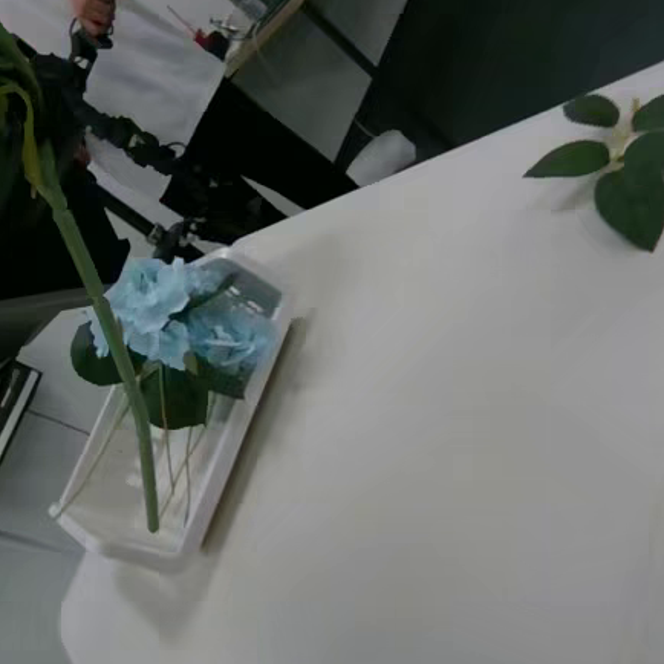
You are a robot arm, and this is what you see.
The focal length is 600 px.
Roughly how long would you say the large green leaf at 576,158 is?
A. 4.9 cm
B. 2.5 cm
A.
